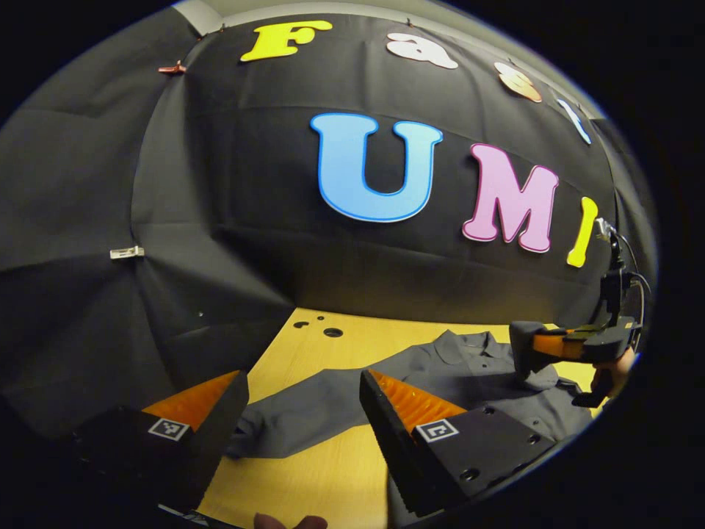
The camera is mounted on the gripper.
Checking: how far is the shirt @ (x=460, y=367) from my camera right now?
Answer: 48.2 cm.
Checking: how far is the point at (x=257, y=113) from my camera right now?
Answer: 46.9 cm.
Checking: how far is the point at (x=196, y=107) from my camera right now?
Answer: 43.0 cm.
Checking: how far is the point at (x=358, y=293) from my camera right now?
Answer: 69.8 cm.
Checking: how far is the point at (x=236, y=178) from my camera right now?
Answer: 53.6 cm.
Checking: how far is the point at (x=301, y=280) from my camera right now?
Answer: 68.3 cm.
